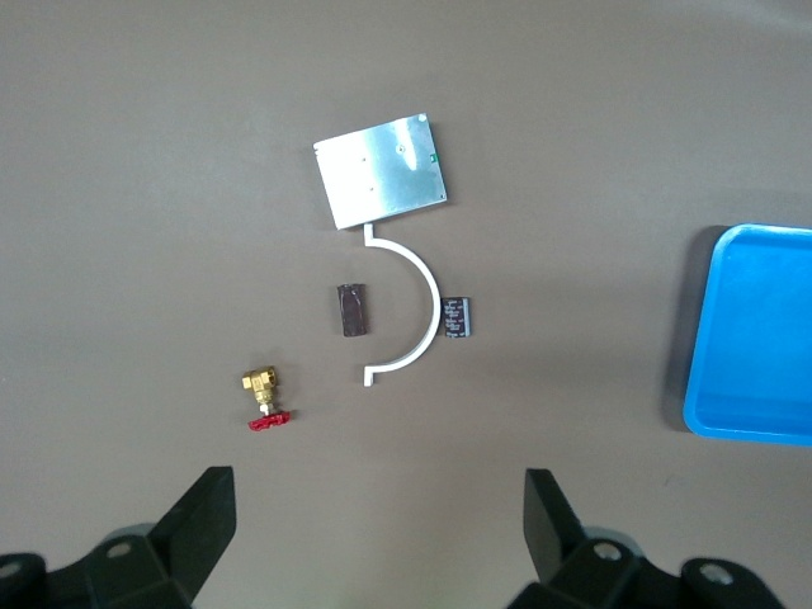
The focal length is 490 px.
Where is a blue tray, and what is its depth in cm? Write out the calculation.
Pixel: (751, 368)
Endpoints: (747, 225), (747, 439)
Span in the image = 439 − 225 = 214 px
Real span ≈ 26.4 cm
Distance = focal length × real span ÷ span in the image = 490 × 26.4 ÷ 214 = 60.4 cm
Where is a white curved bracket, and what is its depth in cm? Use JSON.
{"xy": [371, 240], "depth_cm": 57.9}
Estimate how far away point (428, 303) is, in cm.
61.4
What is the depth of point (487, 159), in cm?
58.3
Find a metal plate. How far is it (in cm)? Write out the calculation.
Pixel: (378, 170)
Endpoints: (325, 186), (437, 156)
Span in the image = √((437 − 325)² + (186 − 156)²) = 116 px
Real span ≈ 12.9 cm
Distance = focal length × real span ÷ span in the image = 490 × 12.9 ÷ 116 = 54.5 cm
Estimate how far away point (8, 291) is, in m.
0.616
